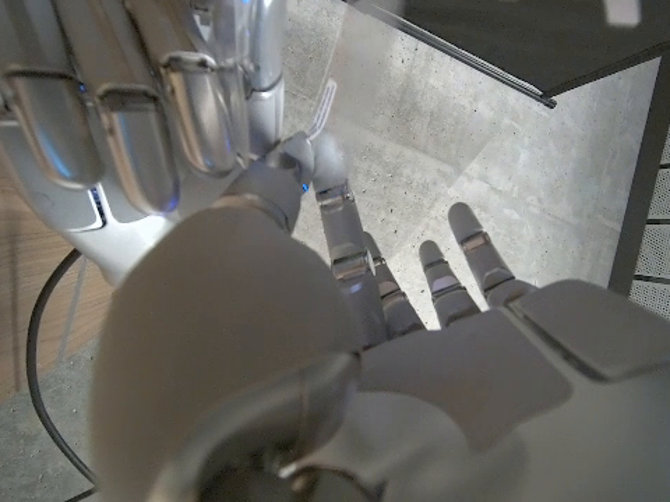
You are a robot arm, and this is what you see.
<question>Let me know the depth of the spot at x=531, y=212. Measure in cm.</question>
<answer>Approximately 95.0 cm.</answer>
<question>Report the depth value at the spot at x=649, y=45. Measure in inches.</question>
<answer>The camera is 20.9 in from the spot at x=649, y=45.</answer>
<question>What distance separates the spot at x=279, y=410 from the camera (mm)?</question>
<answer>Estimated at 47 mm.</answer>
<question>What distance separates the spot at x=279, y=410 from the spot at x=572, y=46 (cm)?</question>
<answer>The distance is about 85.6 cm.</answer>
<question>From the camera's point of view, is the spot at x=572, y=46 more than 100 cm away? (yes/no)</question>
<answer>no</answer>
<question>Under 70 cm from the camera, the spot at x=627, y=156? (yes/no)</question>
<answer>no</answer>
